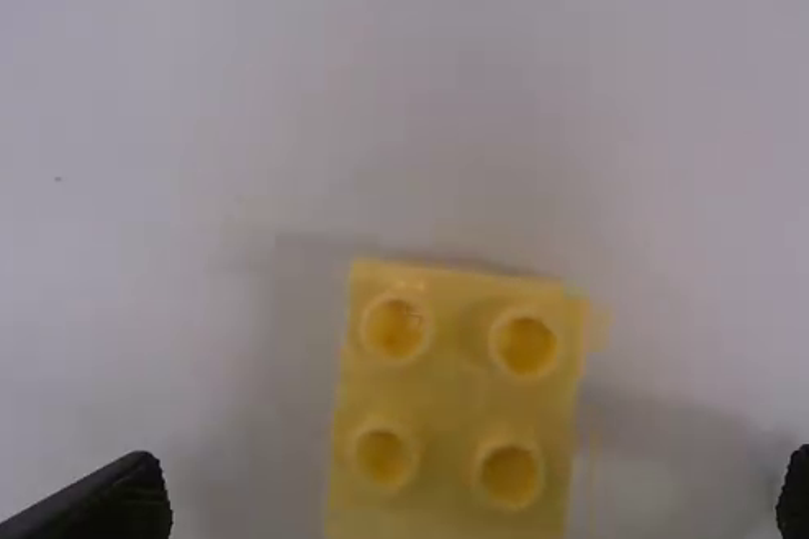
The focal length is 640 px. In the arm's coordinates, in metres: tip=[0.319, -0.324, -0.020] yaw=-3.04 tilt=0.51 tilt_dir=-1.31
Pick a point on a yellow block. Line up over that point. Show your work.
Yellow block: at (449, 425)
Spot straight below the gripper: (481, 466)
Gap right in the picture: about -0.003 m
Gap up in the picture: about 0.010 m
Picture right, in the arm's axes = (cos(yaw), sin(yaw)) = (cos(-3.04), sin(-3.04)) = (-0.995, -0.101)
Picture up, in the arm's axes = (-sin(yaw), cos(yaw)) = (0.101, -0.995)
Move = gap right * picture right + gap up * picture up = -0.003 * (-0.995, -0.101) + 0.010 * (0.101, -0.995) = (0.004, -0.010) m
Target = tip + move = (0.319, -0.324) + (0.004, -0.010) = (0.323, -0.334) m
Distance to move = sqrt(0.004^2 + (-0.010)^2) = 0.011 m
Already lined up (within 0.02 m)? 0.011 < 0.02, so yes
